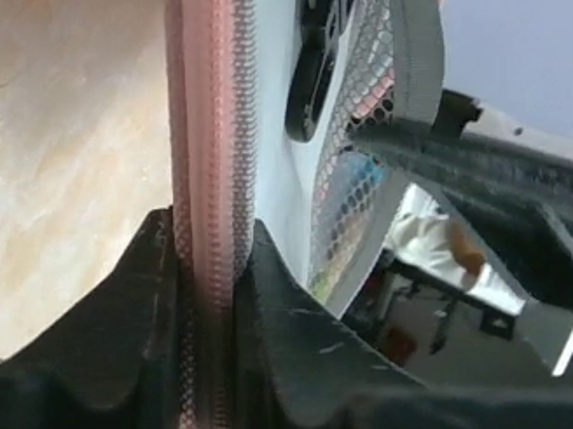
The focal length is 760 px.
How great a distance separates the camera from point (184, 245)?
112mm

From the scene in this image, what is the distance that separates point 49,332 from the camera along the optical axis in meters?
0.088

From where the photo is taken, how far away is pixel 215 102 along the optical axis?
0.339ft

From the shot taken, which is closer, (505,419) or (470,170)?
(505,419)

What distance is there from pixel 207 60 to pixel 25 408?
0.236ft

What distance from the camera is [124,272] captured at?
0.358 ft

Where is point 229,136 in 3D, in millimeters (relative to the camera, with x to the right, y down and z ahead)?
(-8, -11, 106)

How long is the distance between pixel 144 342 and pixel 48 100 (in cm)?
19.2

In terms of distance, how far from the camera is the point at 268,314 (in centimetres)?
9.6

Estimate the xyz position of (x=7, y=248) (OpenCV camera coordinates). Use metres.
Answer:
(-0.104, 0.013, 0.275)

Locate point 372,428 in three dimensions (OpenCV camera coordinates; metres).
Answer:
(0.004, 0.010, 0.038)

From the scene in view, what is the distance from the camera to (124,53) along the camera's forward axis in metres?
0.299

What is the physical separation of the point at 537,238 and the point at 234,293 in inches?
3.17

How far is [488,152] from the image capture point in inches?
5.58

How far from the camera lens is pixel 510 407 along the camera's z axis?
35 millimetres

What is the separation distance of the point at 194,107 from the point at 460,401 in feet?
0.248

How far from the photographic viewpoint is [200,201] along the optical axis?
0.108m

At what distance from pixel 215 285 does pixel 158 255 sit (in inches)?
0.46
